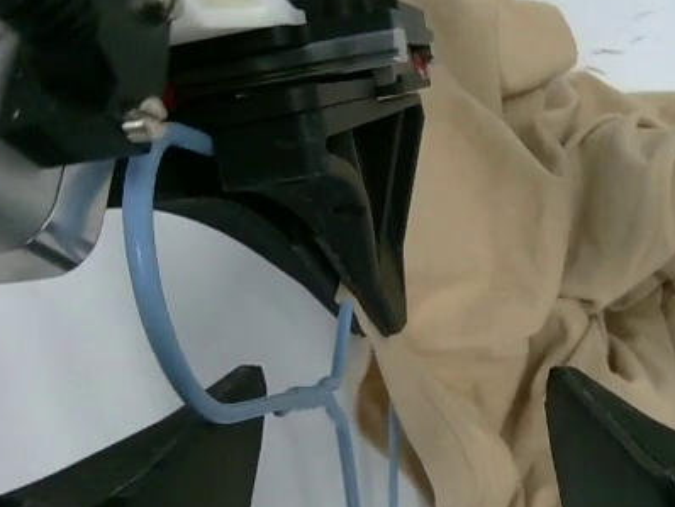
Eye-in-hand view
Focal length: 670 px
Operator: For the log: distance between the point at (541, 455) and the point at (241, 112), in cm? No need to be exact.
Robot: 24 centimetres
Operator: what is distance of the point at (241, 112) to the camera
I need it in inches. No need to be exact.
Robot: 5 inches
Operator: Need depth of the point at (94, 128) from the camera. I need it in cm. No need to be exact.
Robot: 9 centimetres
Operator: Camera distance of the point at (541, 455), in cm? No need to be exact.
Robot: 30 centimetres
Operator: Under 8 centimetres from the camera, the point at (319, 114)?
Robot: Nope
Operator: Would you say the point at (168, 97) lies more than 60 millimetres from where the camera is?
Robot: Yep
